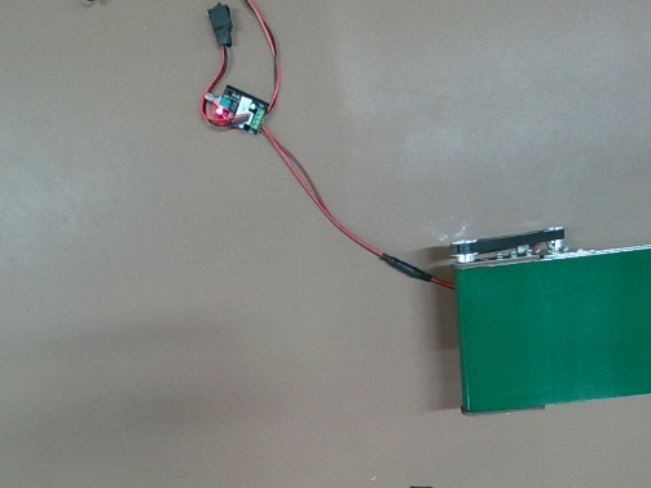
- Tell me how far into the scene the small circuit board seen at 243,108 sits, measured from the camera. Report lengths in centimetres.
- 52.3 cm.
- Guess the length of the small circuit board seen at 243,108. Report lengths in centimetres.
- 5.0 cm.
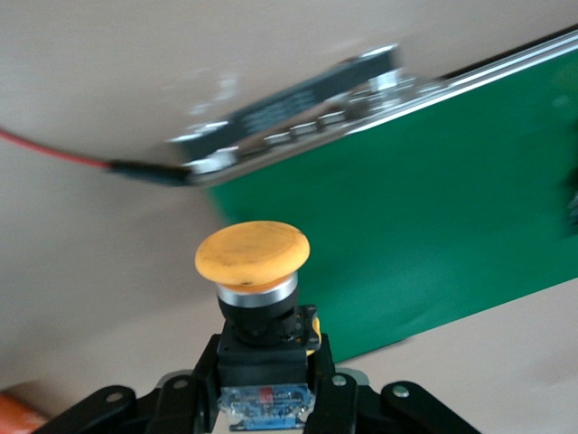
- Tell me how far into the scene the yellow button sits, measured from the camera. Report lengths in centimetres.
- 11.1 cm.
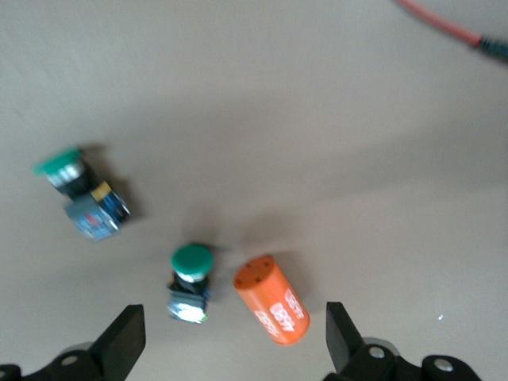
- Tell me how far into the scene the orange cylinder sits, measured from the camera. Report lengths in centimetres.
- 28.0 cm.
